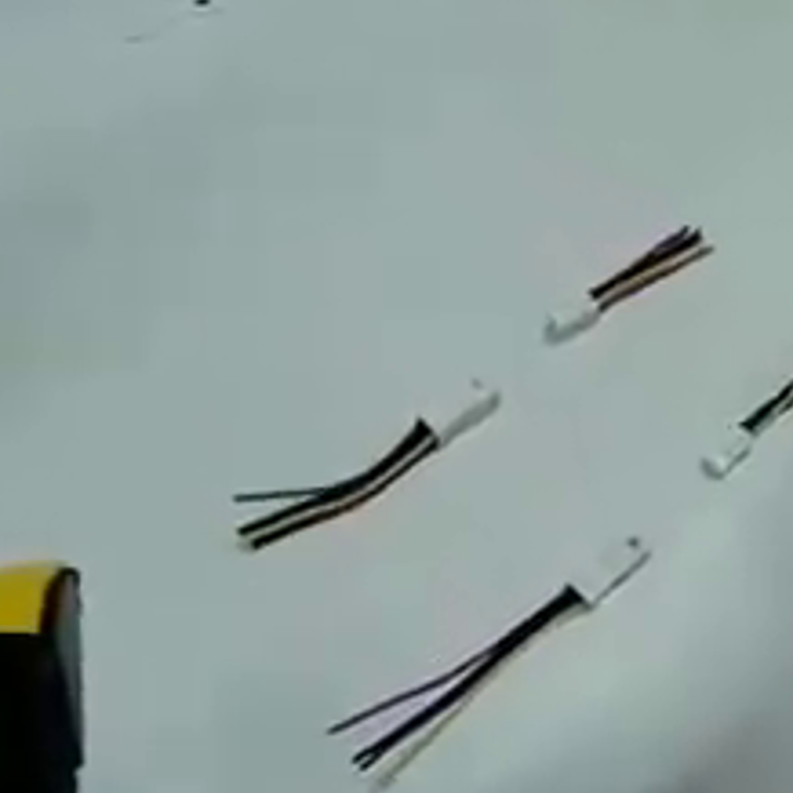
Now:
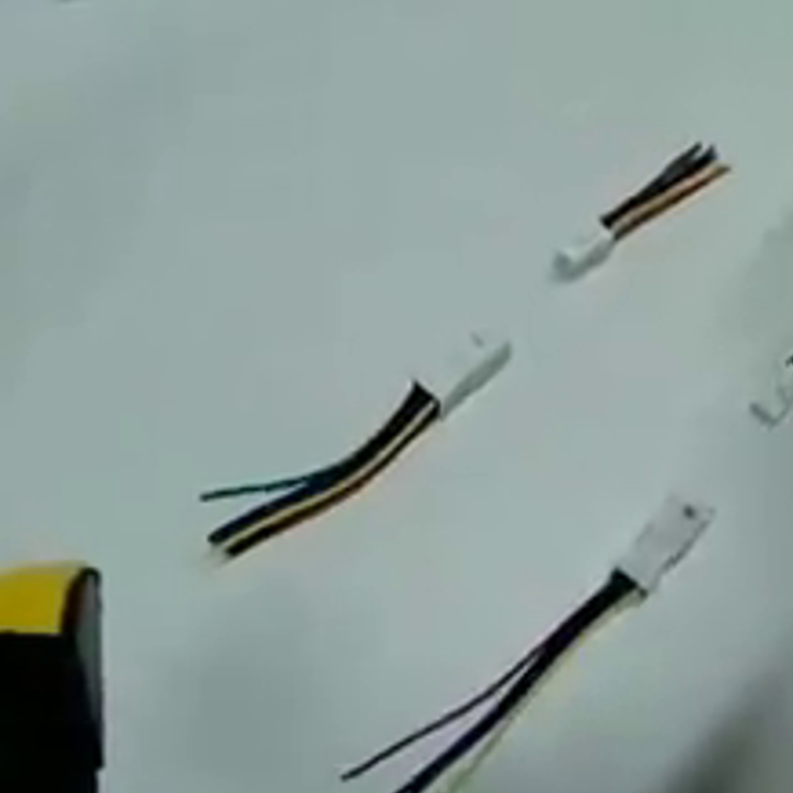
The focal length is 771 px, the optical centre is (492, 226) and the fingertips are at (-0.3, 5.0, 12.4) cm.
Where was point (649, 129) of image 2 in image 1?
[644, 209]
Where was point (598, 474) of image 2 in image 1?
[564, 512]
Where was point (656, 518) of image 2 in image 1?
[606, 546]
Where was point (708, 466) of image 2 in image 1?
[658, 510]
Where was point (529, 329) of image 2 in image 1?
[517, 382]
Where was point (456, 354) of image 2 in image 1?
[456, 395]
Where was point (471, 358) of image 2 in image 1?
[468, 399]
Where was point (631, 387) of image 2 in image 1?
[599, 437]
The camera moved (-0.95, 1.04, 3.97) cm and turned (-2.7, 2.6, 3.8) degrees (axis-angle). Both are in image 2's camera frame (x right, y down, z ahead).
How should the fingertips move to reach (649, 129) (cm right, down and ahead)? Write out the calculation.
Same point in image 1: (644, 209)
Lens distortion: small
Corrected for the turn = (644, 209) rotated by (2.7, -2.6, -3.8) degrees = (606, 164)
Disparity in x = 606 - 649 = -43 px
Pixels from centre = 606 - 492 = 114 px
Depth = (focal length * move right - pixels from centre * move ahead) / disparity = (771 * (-0.95) - 114 * 3.97) / (-43) = (-732.45 - 452.58) / (-43) = -1185.03 / (-43) = 27.6 cm
Right of the camera = (x - centre x) * depth / focal length = (649 - 492) * 27.6 / 771 = 5.6 cm
Down from the camera = (y - centre y) * depth / focal length = (129 - 226) * 27.6 / 771 = -3.5 cm
Offset = (right, down, depth) - fingertips = (5.6, -3.5, 27.6) - (-0.3, 5.0, 12.4) = (5.9, -8.5, 15.2) cm
Between the fingers? no
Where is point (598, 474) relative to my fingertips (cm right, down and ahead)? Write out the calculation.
Same point in image 1: (564, 512)
Lens distortion: small
Corrected for the turn = (564, 512) rotated by (2.7, -2.6, -3.8) degrees = (545, 466)
Disparity in x = 545 - 598 = -53 px
Pixels from centre = 545 - 492 = 53 px
Depth = (focal length * move right - pixels from centre * move ahead) / disparity = (771 * (-0.95) - 53 * 3.97) / (-53) = (-732.45 - 210.41) / (-53) = -942.86 / (-53) = 17.8 cm
Right of the camera ~ 2.6 cm
Down from the camera ~ 6.0 cm
Offset = (right, down, depth) - fingertips = (2.6, 6.0, 17.8) - (-0.3, 5.0, 12.4) = (2.9, 1.0, 5.4) cm
Between the fingers? no
